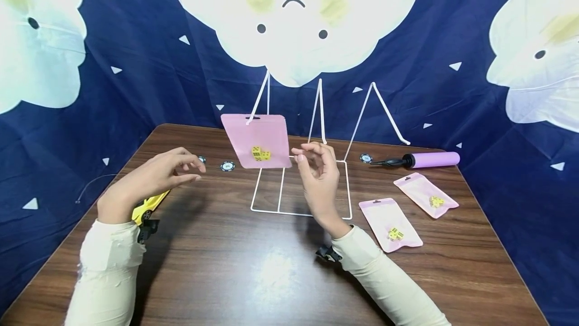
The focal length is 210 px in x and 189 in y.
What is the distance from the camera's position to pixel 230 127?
0.354m

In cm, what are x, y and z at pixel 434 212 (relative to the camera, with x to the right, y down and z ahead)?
(36.2, 14.7, 55.9)

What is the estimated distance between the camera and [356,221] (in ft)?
1.746

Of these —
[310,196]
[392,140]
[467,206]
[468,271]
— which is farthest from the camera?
[392,140]

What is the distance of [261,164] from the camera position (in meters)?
0.420

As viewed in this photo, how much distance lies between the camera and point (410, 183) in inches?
24.68

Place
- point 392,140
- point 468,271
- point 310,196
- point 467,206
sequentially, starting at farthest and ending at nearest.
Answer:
point 392,140, point 467,206, point 468,271, point 310,196

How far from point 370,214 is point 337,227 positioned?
0.230m

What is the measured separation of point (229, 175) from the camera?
1.984ft

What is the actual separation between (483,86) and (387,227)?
0.477 meters

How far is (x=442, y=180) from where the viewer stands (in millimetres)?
656

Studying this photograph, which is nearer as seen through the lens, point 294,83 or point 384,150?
point 294,83

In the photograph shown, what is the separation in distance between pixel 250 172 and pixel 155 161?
275 mm

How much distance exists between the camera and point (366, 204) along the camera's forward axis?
571 mm

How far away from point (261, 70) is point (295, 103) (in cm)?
13.7

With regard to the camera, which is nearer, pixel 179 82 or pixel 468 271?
pixel 468 271

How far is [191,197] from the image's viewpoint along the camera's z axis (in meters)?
0.550

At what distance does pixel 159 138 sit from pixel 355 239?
2.159 feet

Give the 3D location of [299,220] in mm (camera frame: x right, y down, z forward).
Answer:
(6, 161, 527)

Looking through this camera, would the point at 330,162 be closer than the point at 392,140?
Yes

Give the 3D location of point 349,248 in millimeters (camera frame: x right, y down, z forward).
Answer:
(86, 156, 347)

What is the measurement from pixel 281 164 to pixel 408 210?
38.5 centimetres

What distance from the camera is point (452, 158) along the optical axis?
2.181 ft
